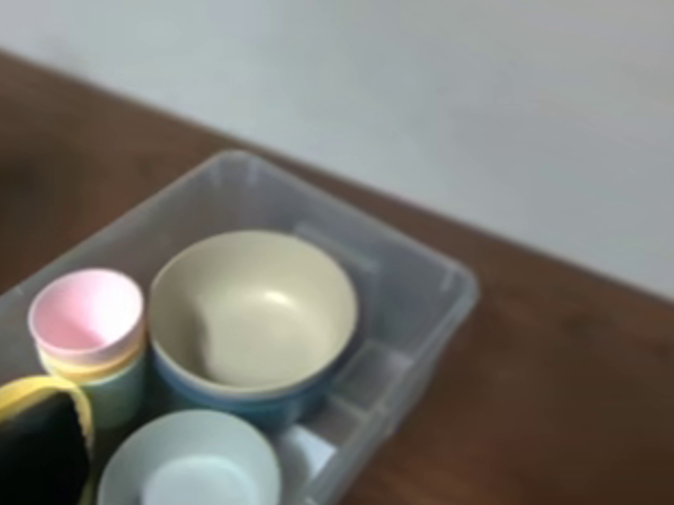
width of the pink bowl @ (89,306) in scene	7.7 centimetres
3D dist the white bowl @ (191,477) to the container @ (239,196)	26.7 centimetres
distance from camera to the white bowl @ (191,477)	52.7 centimetres
